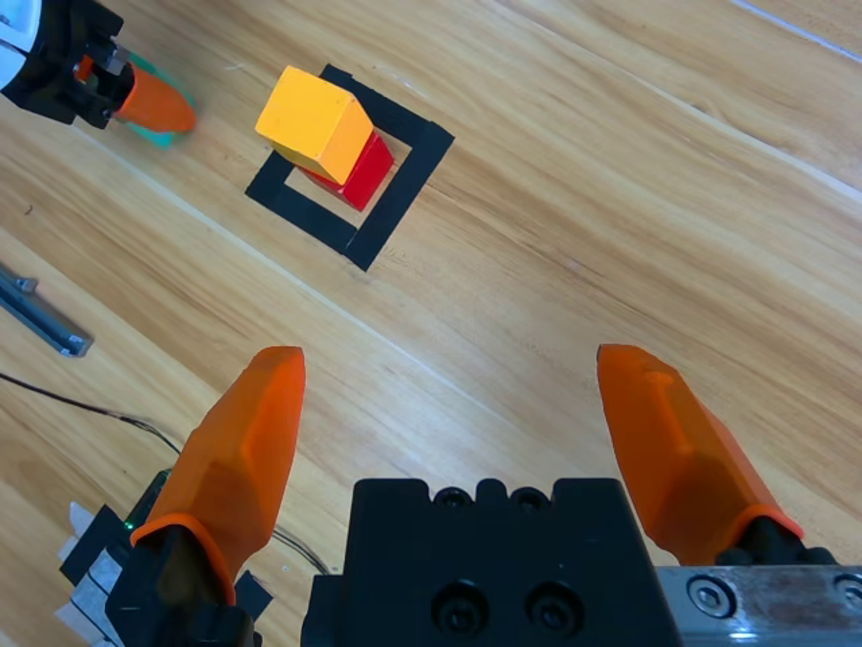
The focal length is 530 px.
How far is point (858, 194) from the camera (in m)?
0.294
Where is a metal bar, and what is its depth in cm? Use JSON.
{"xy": [41, 320], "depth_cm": 35.8}
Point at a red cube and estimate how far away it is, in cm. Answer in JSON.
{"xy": [367, 167], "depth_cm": 30.8}
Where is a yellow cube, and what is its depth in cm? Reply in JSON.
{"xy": [311, 121], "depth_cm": 26.3}
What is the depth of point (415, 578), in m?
0.069
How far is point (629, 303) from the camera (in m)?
0.311
